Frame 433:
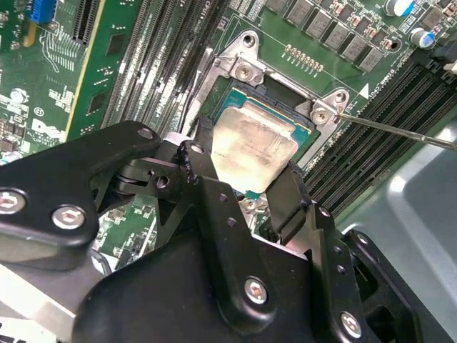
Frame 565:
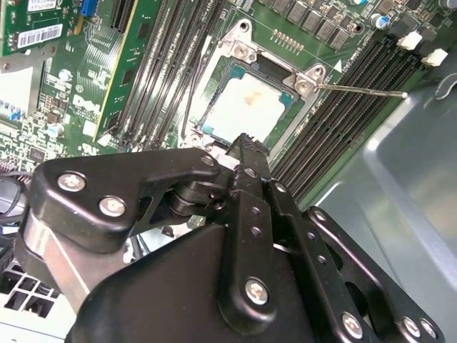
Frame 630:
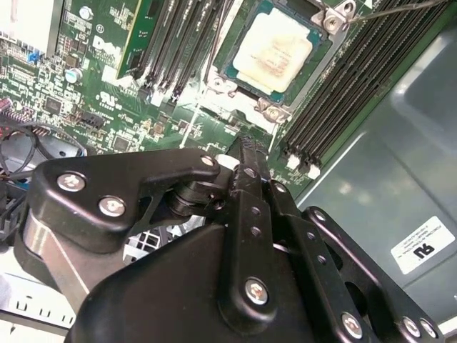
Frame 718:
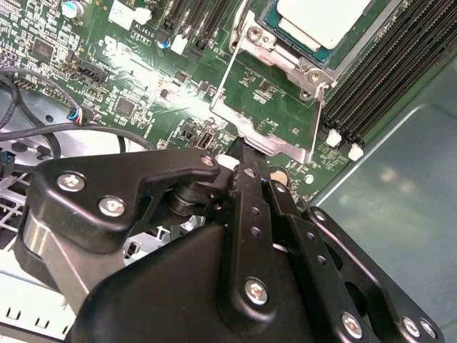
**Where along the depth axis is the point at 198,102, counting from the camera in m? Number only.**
0.19

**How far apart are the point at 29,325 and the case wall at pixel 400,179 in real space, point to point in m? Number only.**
0.27

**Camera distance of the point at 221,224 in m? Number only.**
0.09

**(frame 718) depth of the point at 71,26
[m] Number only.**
0.17

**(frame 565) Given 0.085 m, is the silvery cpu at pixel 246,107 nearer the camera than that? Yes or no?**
No.

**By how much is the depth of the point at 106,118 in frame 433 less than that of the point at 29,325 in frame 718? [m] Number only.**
0.04

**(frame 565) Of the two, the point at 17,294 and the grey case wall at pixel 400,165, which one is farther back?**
point at 17,294

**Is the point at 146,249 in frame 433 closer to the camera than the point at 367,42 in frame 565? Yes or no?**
No.

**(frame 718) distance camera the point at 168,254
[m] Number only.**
0.07

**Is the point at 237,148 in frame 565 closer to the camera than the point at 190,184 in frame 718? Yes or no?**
No.

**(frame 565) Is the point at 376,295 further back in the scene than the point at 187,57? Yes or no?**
No.

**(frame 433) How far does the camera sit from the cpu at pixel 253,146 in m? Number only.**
0.14

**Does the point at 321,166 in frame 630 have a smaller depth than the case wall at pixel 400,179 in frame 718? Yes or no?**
No.

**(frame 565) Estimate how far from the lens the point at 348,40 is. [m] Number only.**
0.17

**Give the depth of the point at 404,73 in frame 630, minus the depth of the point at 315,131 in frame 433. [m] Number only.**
0.04

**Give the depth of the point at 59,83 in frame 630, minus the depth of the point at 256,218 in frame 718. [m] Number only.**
0.12

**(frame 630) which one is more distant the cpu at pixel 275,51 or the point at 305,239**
cpu at pixel 275,51

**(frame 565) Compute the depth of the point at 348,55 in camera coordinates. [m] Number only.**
0.18

